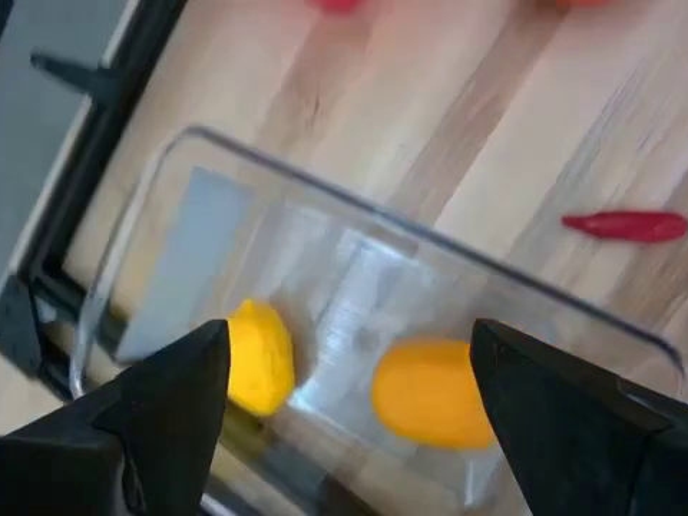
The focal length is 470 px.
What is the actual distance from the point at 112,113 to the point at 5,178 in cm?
139.1

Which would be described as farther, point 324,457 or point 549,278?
point 324,457

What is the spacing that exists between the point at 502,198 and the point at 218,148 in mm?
185

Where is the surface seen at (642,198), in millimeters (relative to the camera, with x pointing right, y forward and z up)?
(158, 259, 32)

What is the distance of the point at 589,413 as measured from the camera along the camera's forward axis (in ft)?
0.231

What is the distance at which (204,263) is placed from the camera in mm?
281

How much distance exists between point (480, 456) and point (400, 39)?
25.4 centimetres

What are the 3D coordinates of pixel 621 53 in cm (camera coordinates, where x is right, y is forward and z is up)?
(14.8, 26.0, 11.0)

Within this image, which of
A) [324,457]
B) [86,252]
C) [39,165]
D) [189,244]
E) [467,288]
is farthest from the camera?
[39,165]

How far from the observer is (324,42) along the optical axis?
29.7 cm

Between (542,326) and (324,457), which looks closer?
(542,326)

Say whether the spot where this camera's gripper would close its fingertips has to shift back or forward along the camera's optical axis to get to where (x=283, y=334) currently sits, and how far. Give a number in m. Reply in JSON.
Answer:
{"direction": "forward", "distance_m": 0.165}

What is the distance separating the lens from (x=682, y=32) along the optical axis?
0.833 ft

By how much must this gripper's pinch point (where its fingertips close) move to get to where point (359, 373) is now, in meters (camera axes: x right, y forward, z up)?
(0.007, 0.183, -0.052)

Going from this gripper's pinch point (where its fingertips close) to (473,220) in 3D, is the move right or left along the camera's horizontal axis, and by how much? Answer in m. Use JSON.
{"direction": "right", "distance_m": 0.073}

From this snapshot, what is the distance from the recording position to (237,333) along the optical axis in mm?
265

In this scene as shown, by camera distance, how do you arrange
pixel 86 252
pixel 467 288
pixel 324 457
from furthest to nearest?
pixel 86 252 → pixel 324 457 → pixel 467 288

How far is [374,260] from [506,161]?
0.095m

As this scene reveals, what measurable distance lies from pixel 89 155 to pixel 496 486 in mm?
341

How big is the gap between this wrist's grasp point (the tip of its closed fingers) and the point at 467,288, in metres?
0.183

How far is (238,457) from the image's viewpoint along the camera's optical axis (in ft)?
0.950

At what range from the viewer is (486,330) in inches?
4.01

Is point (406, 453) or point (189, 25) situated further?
point (189, 25)

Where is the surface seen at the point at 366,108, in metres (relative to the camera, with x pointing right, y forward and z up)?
(0.013, 0.291, 0.093)

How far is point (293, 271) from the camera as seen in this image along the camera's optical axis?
301 mm

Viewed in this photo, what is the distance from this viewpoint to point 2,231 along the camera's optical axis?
53.78 inches
